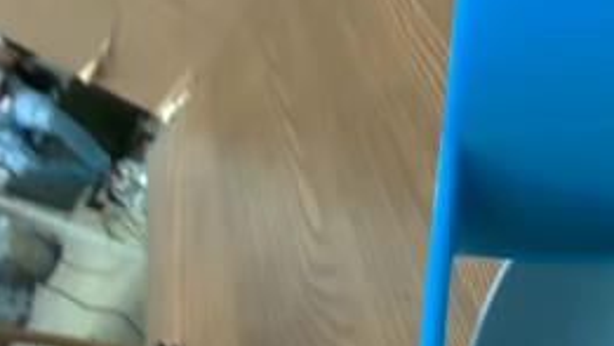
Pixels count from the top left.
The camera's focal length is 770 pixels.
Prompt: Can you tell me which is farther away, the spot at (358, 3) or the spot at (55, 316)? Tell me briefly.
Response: The spot at (55, 316), I'd say.

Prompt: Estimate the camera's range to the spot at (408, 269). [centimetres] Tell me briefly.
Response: About 47.7 cm.

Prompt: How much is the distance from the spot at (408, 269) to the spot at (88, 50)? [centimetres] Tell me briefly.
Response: roughly 65.6 cm

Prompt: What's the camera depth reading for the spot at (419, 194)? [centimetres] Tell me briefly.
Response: I'd estimate 50.3 cm.

